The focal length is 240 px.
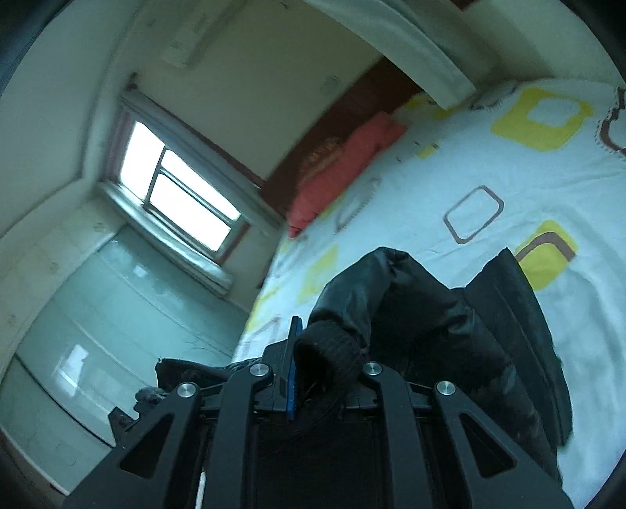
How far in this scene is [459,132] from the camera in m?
0.506

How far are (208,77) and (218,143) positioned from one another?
590 millimetres

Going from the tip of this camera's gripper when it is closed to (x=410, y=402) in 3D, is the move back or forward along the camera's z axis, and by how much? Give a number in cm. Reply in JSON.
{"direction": "back", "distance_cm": 6.9}

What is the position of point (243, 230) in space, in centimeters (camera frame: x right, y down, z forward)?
(-64.3, -28.3, 206.1)

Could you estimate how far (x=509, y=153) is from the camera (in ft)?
0.995

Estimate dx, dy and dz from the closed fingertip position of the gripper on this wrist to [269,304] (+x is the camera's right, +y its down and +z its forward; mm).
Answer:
(-192, 134, 837)

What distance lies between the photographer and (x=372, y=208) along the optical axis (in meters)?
0.697

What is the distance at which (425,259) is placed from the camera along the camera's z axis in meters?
0.368

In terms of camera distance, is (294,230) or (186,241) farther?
(186,241)

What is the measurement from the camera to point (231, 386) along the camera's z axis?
0.066 m

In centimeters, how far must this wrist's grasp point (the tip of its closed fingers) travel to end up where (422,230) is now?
36.6

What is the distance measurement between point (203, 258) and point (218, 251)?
0.568 ft

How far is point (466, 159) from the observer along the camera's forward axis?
417 millimetres

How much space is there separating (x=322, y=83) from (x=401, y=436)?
178.0 cm

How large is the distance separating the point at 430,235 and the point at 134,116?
240.4 centimetres

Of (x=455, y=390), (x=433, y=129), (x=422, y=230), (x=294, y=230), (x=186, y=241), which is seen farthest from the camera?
(x=186, y=241)

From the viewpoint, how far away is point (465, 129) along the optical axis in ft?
1.587

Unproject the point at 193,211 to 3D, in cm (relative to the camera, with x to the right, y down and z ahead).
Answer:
(-123.8, -51.4, 216.2)

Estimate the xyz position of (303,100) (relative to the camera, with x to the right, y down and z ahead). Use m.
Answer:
(-0.090, -1.126, 1.391)

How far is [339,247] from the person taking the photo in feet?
2.367

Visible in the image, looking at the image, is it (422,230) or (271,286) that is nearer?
(422,230)

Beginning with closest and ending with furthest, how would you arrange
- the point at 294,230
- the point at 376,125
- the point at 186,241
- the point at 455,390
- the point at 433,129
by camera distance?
1. the point at 455,390
2. the point at 433,129
3. the point at 376,125
4. the point at 294,230
5. the point at 186,241

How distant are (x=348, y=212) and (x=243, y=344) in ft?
2.188

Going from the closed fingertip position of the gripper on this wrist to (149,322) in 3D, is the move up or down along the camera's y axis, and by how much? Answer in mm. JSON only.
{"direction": "down", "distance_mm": 503}

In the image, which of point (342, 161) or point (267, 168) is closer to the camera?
point (342, 161)

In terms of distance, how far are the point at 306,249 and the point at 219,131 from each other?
134.2 cm

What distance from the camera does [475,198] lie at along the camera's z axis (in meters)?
0.336
